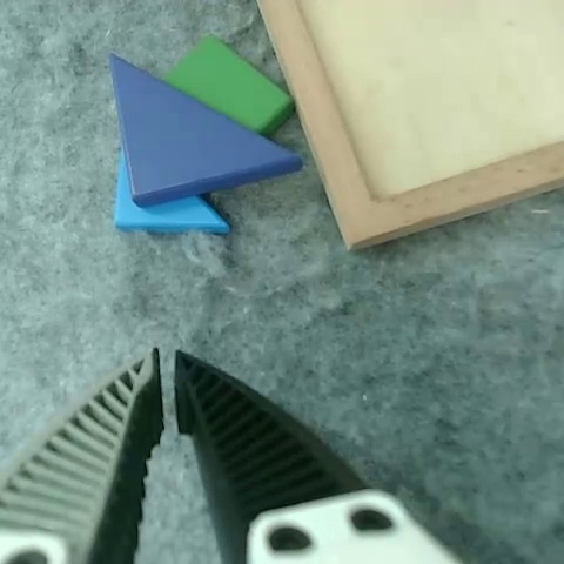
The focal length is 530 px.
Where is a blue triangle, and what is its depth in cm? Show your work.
Position in the image: (186, 149)
Opposite edges: (155, 204), (208, 107)
Apparent span = sqrt((208 - 155)^2 + (204 - 107)^2) = 111 px
True span: about 3.0 cm
Distance from the camera = focal length * true span / apparent span = 530 * 3.0 / 111 = 14.3 cm
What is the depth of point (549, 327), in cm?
13.7
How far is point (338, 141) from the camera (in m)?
0.148
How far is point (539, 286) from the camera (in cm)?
13.9
